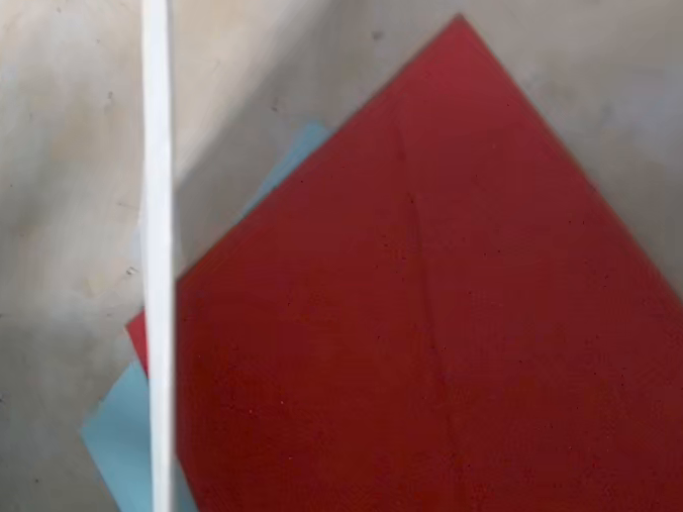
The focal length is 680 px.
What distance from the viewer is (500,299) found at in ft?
0.475

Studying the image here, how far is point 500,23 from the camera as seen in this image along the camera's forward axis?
15.4 cm

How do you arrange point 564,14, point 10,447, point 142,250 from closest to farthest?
point 564,14 < point 142,250 < point 10,447

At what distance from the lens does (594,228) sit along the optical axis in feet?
0.456

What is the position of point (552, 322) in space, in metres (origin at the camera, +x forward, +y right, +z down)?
(0.140, 0.036, 0.012)

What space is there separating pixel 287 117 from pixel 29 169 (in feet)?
0.371

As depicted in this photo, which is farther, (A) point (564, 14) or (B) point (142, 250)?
(B) point (142, 250)

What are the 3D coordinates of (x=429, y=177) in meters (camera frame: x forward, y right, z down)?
(0.156, 0.016, -0.015)

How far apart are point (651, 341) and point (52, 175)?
181 mm

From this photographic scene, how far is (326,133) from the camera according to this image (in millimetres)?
170

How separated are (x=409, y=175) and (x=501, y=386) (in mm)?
45

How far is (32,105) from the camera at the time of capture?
0.778 feet

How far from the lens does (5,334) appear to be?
22.8cm

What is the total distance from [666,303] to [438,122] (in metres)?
0.053

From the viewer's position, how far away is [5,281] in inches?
9.14

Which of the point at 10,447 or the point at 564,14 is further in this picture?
the point at 10,447

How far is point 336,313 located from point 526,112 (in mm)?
52

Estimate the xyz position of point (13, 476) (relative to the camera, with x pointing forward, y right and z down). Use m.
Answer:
(0.215, -0.114, 0.072)

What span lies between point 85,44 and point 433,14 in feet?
0.403

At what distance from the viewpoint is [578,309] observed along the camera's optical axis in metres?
0.138

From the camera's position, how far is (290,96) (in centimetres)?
17.7

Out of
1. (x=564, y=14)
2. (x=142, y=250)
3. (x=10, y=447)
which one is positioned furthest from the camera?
(x=10, y=447)
